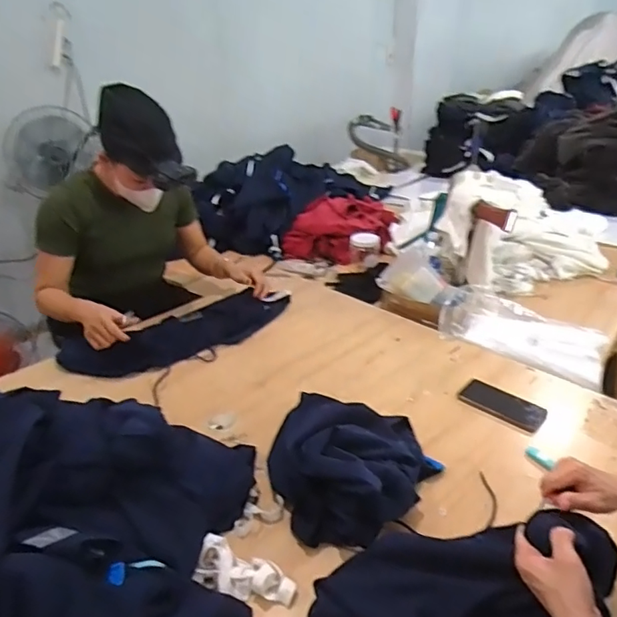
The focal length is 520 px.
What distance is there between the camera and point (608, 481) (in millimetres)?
633

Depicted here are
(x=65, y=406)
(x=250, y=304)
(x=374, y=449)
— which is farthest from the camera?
(x=250, y=304)

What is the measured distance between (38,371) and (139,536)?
0.657 m

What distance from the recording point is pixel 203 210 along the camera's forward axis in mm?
1911

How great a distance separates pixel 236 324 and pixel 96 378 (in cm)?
36.6

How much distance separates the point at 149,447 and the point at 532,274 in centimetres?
138.3

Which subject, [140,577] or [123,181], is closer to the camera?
[140,577]

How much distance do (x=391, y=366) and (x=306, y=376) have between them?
206mm

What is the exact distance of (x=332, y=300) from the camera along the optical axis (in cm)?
151.4

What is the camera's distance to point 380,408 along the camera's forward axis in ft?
3.460

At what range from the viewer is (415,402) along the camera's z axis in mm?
1081

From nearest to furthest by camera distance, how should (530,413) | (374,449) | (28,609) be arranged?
(28,609) → (374,449) → (530,413)

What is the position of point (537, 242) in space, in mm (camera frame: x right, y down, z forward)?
(757, -220, 1721)

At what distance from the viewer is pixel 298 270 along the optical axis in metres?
1.750

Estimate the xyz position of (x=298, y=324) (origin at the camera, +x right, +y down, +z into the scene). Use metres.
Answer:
(-0.026, 0.044, 1.390)

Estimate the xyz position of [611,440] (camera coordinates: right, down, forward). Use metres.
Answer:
(0.565, 0.246, 0.970)

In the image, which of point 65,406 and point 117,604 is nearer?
point 117,604

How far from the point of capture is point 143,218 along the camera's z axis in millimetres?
1414

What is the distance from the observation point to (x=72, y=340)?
1.207 m

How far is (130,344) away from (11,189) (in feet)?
4.153

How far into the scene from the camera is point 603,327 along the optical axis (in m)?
1.457

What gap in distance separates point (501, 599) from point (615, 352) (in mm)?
1276
